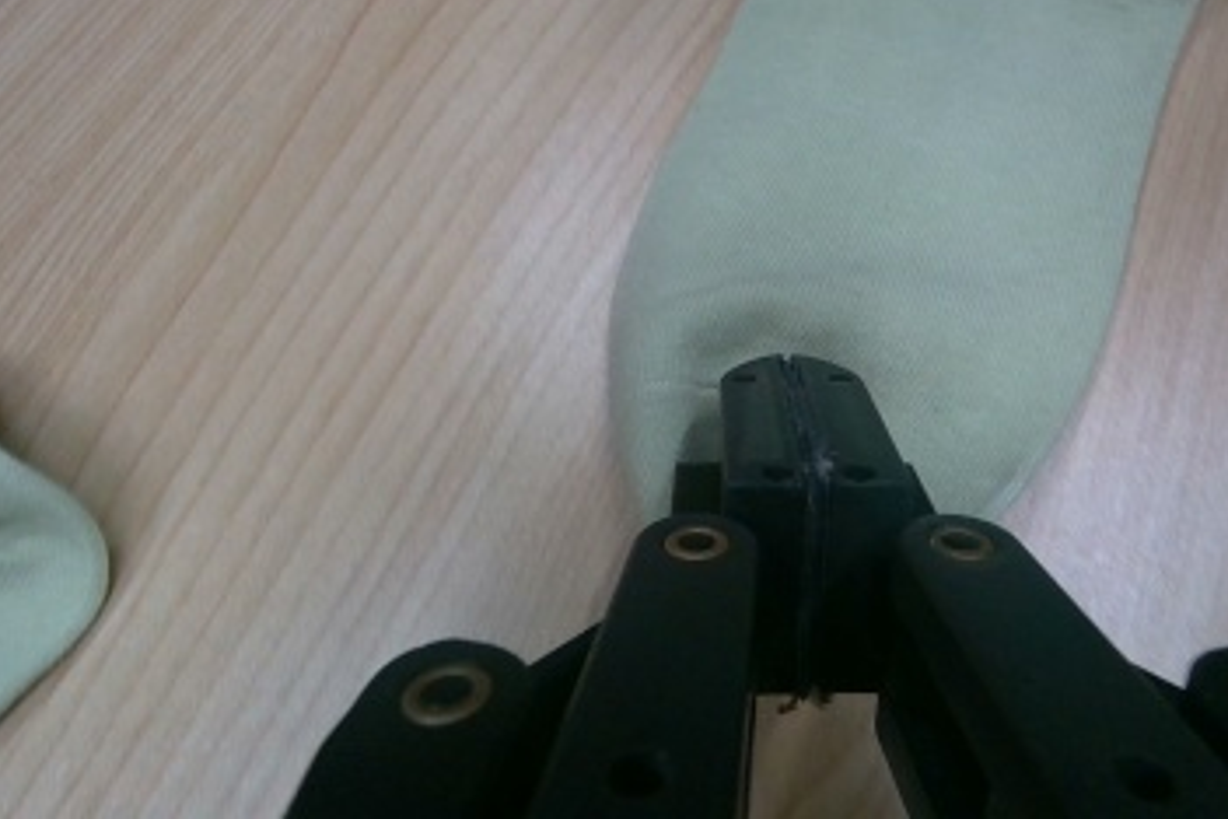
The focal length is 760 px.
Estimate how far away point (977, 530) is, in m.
0.073
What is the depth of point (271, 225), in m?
0.138
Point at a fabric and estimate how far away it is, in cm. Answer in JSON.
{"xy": [890, 208], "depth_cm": 11.0}
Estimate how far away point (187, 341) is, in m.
0.129
